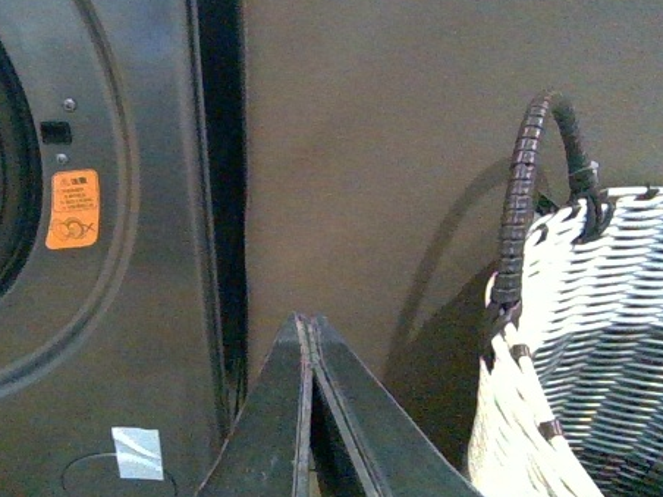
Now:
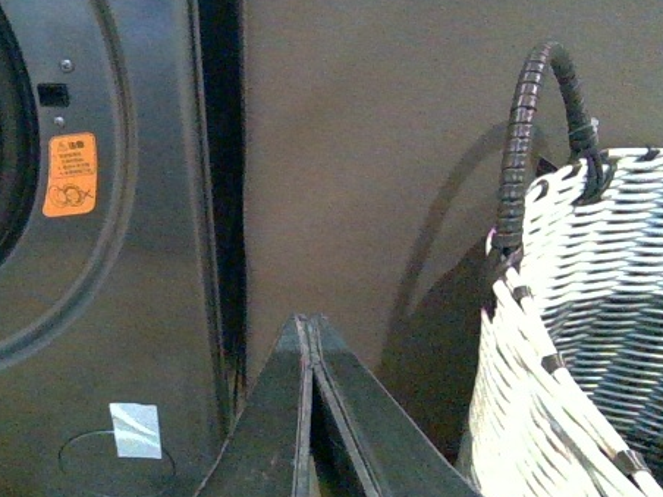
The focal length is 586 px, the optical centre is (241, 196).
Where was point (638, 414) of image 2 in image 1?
[636, 440]
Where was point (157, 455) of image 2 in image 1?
[159, 476]
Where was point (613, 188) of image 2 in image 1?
[613, 225]
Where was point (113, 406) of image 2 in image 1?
[115, 431]
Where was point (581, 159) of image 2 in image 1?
[580, 200]
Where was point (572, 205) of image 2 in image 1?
[572, 244]
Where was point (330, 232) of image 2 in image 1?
[331, 263]
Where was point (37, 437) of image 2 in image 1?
[39, 460]
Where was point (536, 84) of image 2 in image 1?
[535, 139]
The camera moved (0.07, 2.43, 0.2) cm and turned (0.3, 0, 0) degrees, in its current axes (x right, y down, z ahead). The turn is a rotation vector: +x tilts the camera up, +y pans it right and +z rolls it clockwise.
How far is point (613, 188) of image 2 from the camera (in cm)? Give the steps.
In image 1: (613, 225)
Lens distortion: small
With the camera's turn undone = (613, 225) rotated by (-0.3, 0, 0) degrees = (613, 228)
Shift in y = 228 − 188 = 40 px
Pixels from centre = 228 − 196 = 32 px
Depth = (focal length × move down − pixels from centre × move ahead) / shift = (586 × 2.43 − 32 × 0.2) / 40 = (1423.98 − 6.4) / 40 = 1417.58 / 40 = 35.4 cm
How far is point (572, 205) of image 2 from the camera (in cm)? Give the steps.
In image 1: (572, 244)
Lens distortion: small
With the camera's turn undone = (572, 244) rotated by (-0.3, 0, 0) degrees = (572, 247)
Shift in y = 247 − 205 = 42 px
Pixels from centre = 247 − 196 = 51 px
Depth = (focal length × move down − pixels from centre × move ahead) / shift = (586 × 2.43 − 51 × 0.2) / 42 = (1423.98 − 10.2) / 42 = 1413.78 / 42 = 33.7 cm
